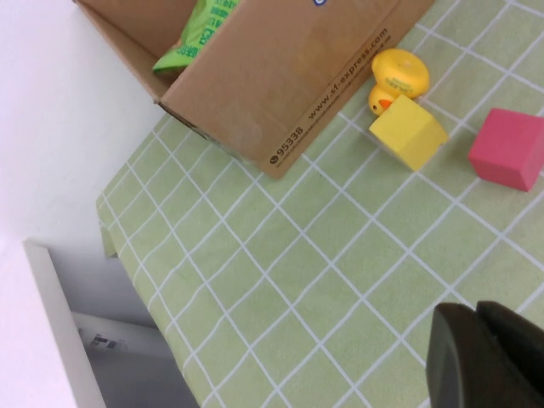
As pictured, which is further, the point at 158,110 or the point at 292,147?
the point at 158,110

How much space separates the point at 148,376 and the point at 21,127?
47.5 centimetres

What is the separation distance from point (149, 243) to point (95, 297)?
0.851ft

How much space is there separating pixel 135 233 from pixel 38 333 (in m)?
0.143

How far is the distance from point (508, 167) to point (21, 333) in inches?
19.95

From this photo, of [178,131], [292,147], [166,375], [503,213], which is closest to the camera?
[503,213]

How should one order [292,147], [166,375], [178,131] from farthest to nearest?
[166,375]
[178,131]
[292,147]

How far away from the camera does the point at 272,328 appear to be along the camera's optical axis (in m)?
0.428

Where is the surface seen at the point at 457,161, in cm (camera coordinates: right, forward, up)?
(14.2, 38.9, 3.8)

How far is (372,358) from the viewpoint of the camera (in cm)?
37.3

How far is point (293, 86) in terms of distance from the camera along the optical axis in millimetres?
410

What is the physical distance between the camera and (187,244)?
20.37 inches

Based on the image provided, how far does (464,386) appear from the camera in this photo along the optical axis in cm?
7.9

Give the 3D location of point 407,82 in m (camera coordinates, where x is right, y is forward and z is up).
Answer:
(0.107, 0.400, 0.100)

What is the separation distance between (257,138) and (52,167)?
293mm

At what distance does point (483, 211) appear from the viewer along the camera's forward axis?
36.6 centimetres

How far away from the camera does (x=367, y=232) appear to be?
0.410 meters

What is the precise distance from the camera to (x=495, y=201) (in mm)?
363

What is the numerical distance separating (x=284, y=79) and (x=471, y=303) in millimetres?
213

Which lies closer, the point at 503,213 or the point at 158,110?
the point at 503,213

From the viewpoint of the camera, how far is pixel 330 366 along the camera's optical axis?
1.276 ft

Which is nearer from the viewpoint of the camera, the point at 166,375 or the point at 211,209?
the point at 211,209

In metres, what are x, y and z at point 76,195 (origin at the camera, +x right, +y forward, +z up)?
(-0.236, 0.631, 0.018)
